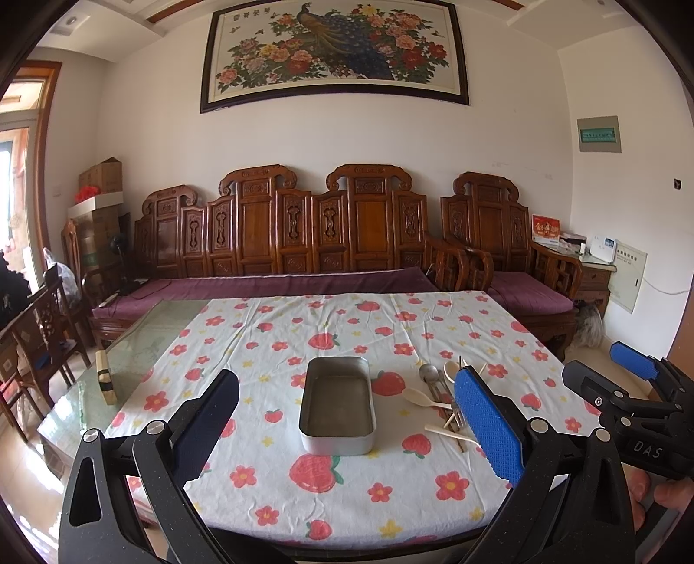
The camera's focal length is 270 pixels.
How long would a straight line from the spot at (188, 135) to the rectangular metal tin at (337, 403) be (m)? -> 1.92 meters
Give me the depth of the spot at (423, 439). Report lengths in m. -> 0.40 meters
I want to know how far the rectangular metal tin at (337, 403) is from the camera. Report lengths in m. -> 0.49 meters
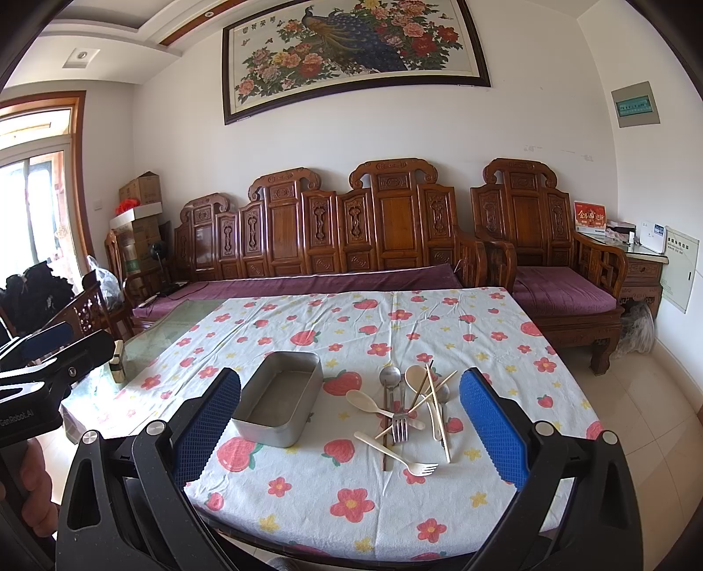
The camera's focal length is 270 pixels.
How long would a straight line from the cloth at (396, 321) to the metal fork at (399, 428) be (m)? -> 0.39 meters
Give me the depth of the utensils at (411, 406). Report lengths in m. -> 0.44 meters
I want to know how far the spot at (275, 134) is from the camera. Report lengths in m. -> 1.51 meters
